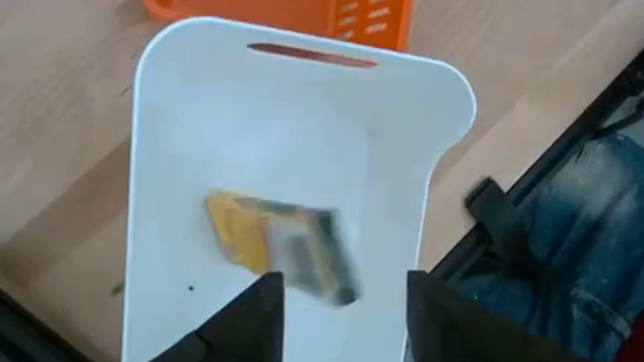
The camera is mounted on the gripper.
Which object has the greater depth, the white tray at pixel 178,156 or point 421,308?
the white tray at pixel 178,156
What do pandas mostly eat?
Bamboo
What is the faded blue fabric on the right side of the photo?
It looks like denim, probably someone's jeans.
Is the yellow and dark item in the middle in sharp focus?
No, it looks blurry, and its details are hard to make out.
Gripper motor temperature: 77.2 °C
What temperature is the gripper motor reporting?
The gripper motor is reporting 77.2 °C.
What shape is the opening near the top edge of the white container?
A long, narrow slot
